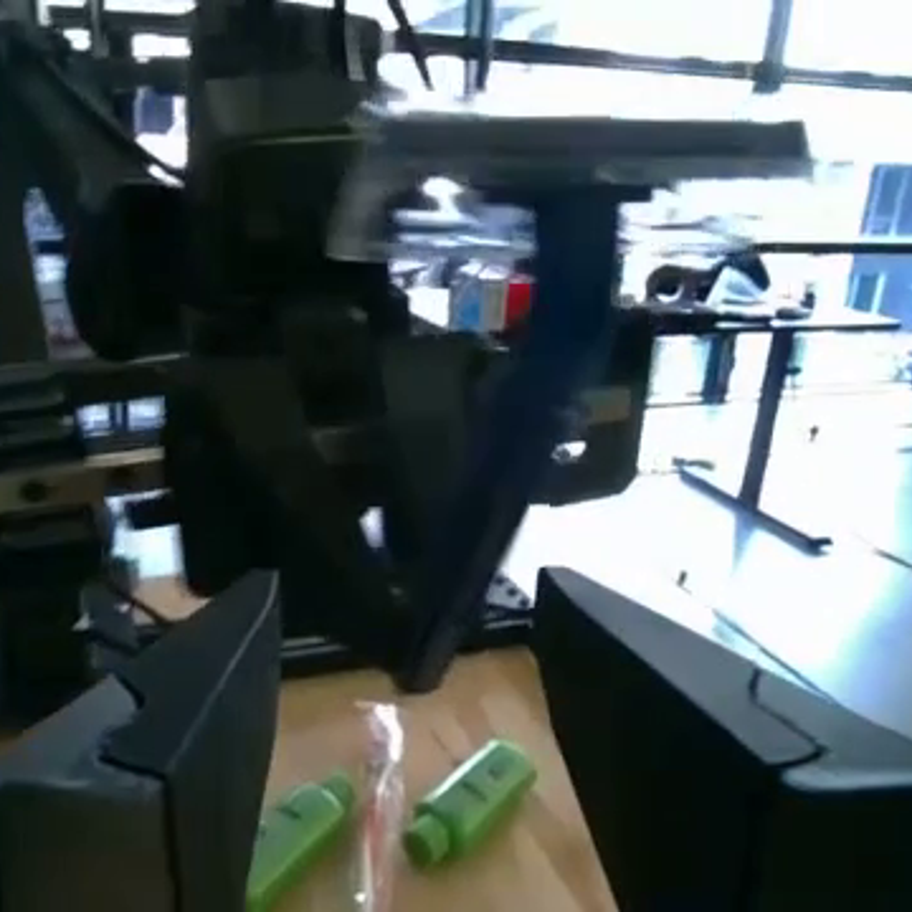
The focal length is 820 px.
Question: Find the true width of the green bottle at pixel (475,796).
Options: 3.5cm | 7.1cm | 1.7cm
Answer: 3.5cm

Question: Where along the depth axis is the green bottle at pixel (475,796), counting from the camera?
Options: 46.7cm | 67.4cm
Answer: 46.7cm

